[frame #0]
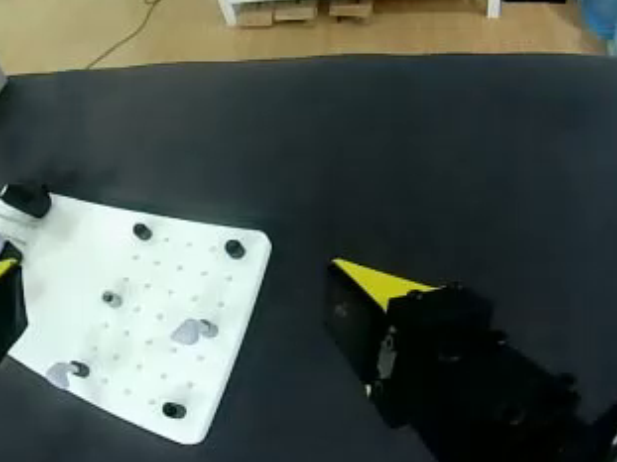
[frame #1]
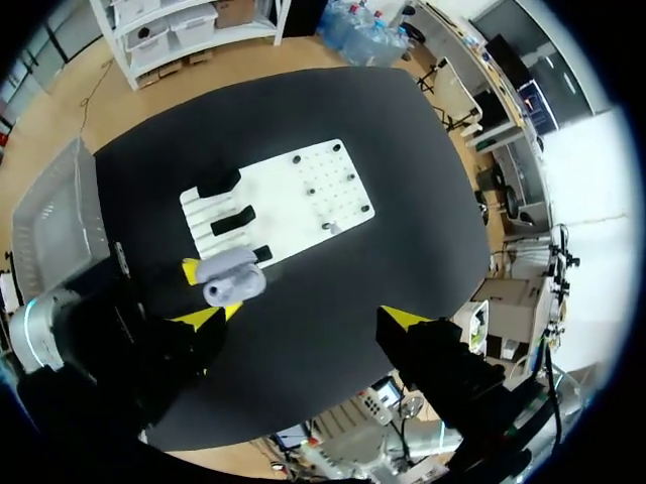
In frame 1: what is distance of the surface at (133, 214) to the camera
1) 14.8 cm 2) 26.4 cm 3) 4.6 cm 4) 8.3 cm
2
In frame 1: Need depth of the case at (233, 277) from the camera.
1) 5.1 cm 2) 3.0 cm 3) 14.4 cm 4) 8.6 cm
3
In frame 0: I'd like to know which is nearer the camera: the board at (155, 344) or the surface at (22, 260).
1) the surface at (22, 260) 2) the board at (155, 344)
2
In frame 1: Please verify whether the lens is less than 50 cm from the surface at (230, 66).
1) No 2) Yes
1
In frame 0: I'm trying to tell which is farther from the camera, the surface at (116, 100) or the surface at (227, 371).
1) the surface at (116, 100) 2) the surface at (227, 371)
1
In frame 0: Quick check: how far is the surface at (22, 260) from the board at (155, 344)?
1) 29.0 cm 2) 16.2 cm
2
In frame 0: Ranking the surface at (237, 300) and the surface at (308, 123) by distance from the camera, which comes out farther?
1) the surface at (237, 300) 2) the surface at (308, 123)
2
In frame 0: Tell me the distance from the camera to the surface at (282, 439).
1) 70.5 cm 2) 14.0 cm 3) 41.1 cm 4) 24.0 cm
4
